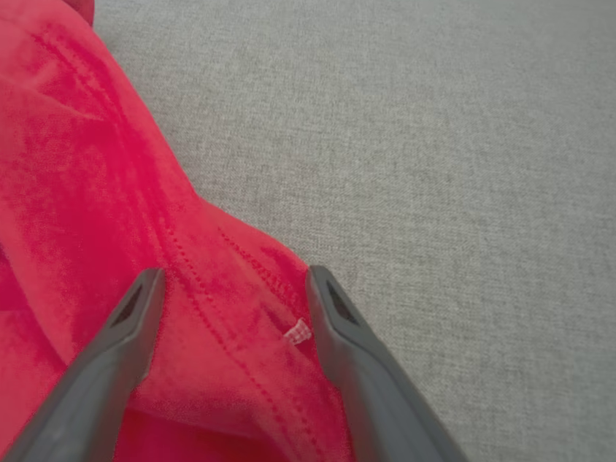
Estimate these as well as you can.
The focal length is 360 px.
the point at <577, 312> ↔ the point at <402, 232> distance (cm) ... 6.2
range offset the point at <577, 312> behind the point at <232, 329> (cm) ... 2.4
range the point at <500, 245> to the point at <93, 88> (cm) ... 16.1
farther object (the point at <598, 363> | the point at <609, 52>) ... point at <609, 52>
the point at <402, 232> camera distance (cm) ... 13.7
